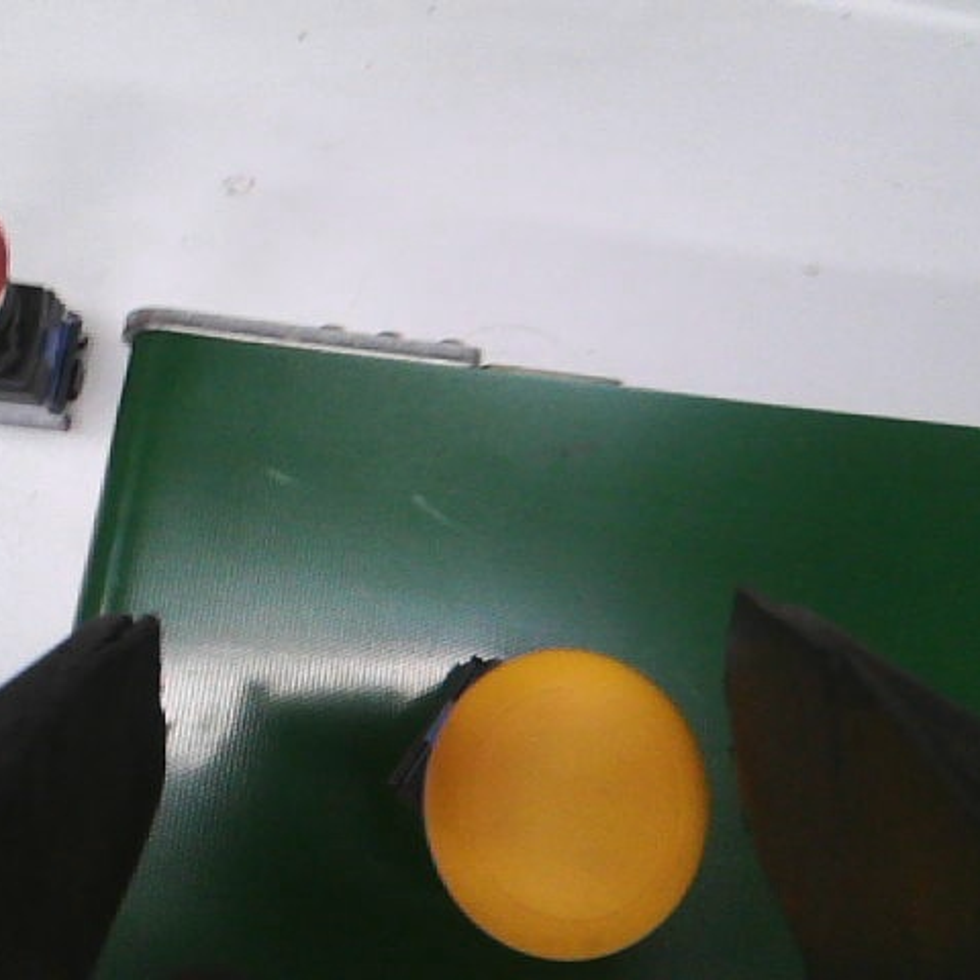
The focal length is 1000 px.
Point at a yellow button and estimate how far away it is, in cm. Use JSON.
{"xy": [568, 801], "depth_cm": 14.1}
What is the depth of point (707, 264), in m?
0.314
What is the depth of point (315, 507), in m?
0.215
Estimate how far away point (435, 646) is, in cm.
21.0
